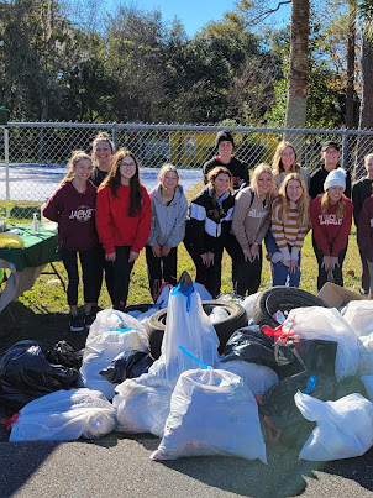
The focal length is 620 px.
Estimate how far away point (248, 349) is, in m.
4.246
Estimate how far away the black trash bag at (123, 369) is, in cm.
442.2
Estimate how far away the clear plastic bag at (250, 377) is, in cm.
417.6
